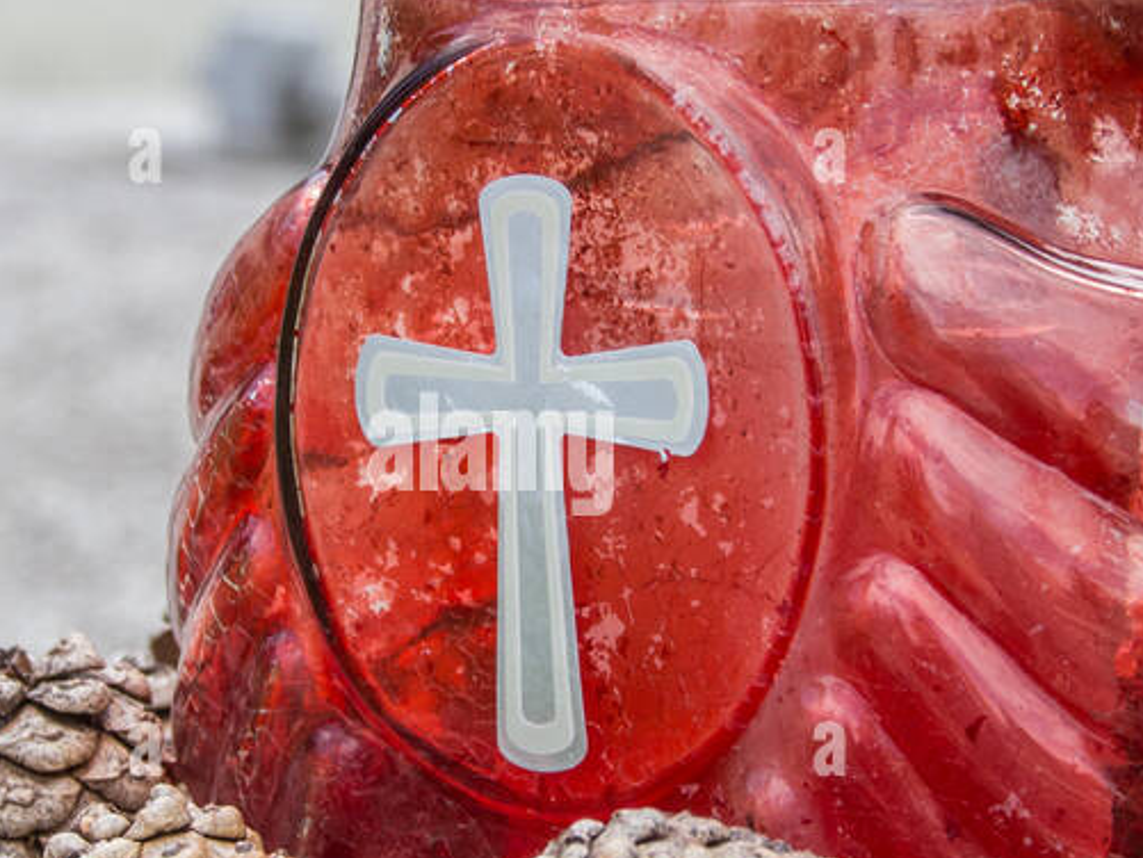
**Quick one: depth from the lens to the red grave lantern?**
About 0.540 m

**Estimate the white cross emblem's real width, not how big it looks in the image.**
About 0.033 m

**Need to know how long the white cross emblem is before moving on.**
About 0.058 m

